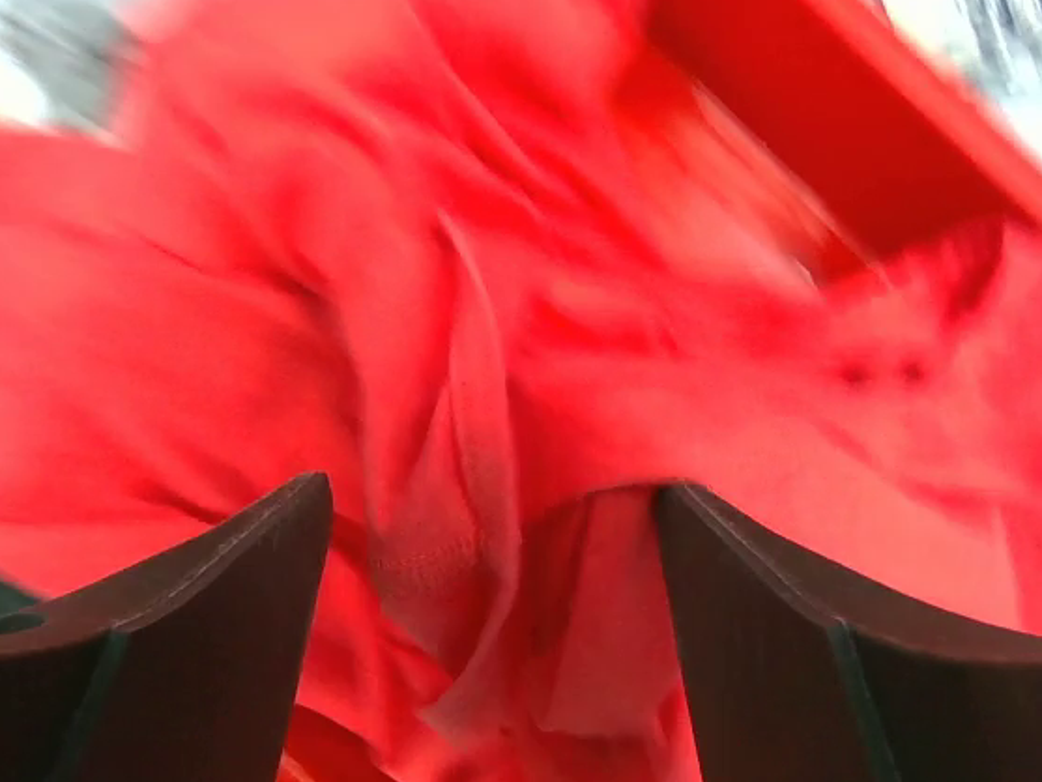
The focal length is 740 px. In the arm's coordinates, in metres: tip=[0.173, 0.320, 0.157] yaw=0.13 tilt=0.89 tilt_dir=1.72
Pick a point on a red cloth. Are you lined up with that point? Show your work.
Red cloth: at (371, 257)
Going straight down, the gripper lands at: (496, 476)
Offset right in the image ~ -0.036 m
Offset up in the image ~ 0.059 m
Image right, in the arm's axes = (cos(yaw), sin(yaw)) = (cos(0.13), sin(0.13)) = (0.992, 0.130)
Image up, in the arm's axes = (-sin(yaw), cos(yaw)) = (-0.130, 0.992)
Move = offset right * image right + offset up * image up = -0.036 * (0.992, 0.130) + 0.059 * (-0.130, 0.992) = (-0.043, 0.054) m
Target = tip + move = (0.173, 0.320) + (-0.043, 0.054) = (0.130, 0.374) m
Distance to move = sqrt((-0.043)**2 + 0.054**2) = 0.069 m
Lined up (within 0.02 m)? 0.069 >= 0.02, so no
